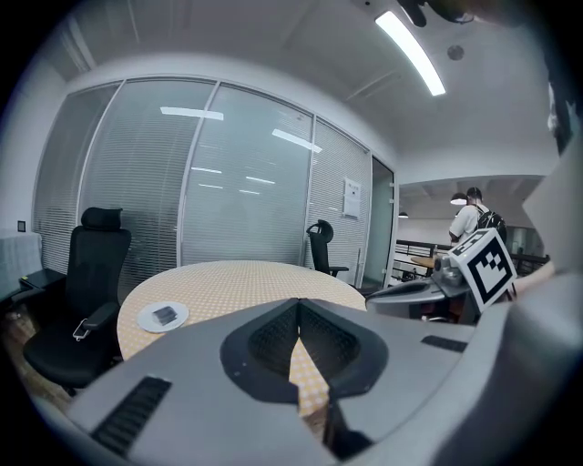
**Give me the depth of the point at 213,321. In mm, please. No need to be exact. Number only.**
64

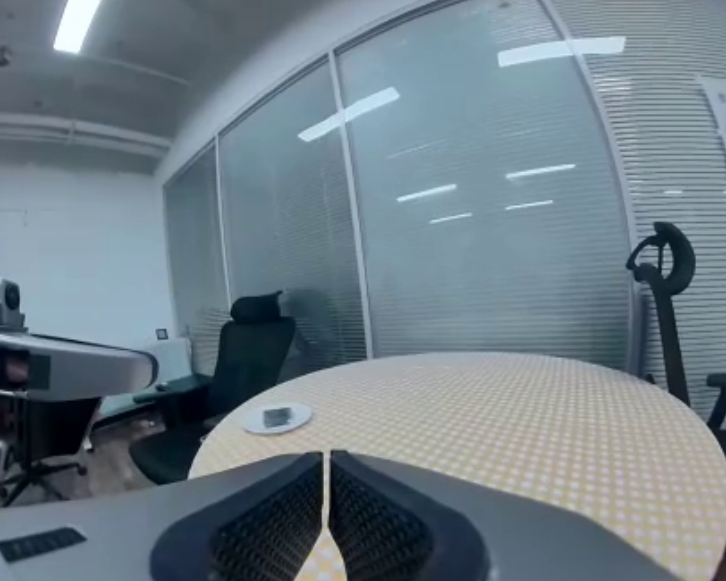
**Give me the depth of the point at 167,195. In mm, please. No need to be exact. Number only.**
2211

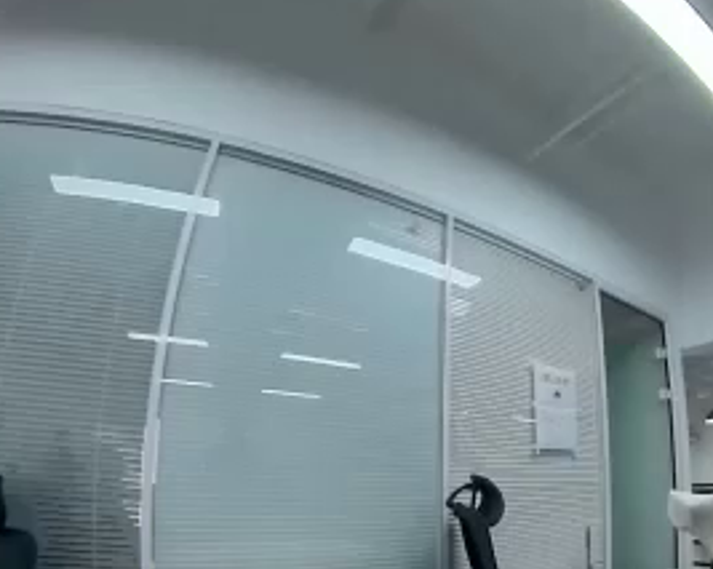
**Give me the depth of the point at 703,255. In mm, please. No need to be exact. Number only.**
2571

